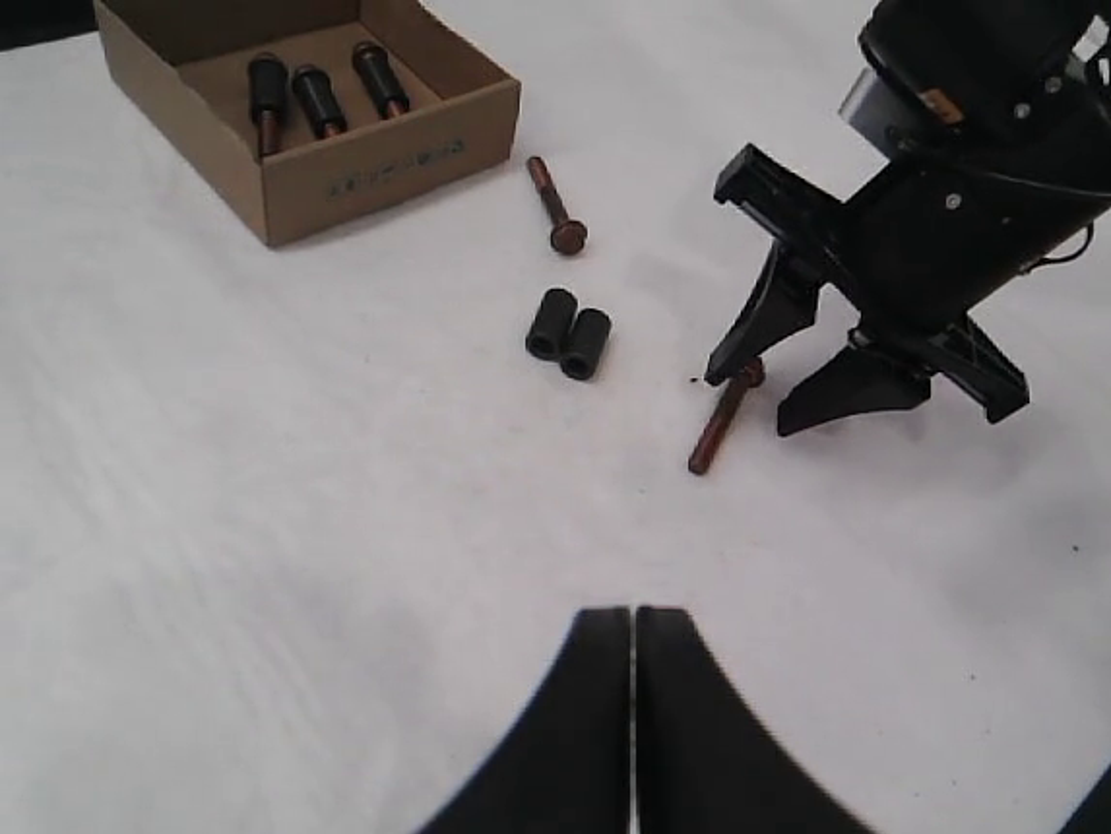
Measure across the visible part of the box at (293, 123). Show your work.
True size ~ 18.4 cm
Opposite edges: (154, 123), (516, 123)
Apparent size = 516 - 154 = 362 px
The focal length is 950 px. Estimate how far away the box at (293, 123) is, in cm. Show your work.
Distance = focal length * true size / apparent size = 950 * 18.4 / 362 = 48.3 cm
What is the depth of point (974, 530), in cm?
46.7
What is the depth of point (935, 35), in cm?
31.3
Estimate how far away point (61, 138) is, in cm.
48.2
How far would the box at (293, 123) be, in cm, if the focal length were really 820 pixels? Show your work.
Distance = focal length * true size / apparent size = 820 * 18.4 / 362 = 41.7 cm
